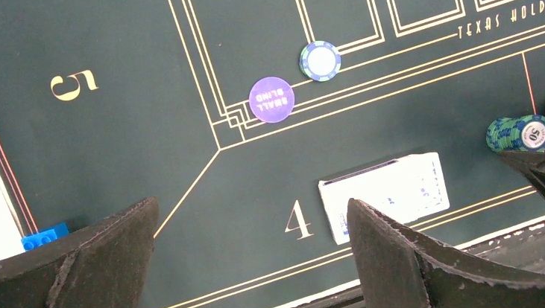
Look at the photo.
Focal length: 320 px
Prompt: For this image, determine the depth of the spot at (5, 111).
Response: Approximately 320 millimetres

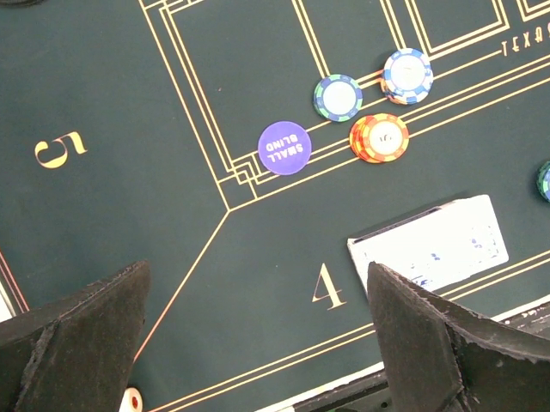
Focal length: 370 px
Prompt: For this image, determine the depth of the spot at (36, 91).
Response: Approximately 327 millimetres

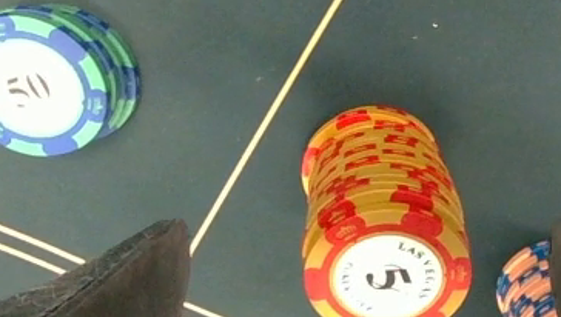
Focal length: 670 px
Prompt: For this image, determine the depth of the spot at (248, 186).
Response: Approximately 209 millimetres

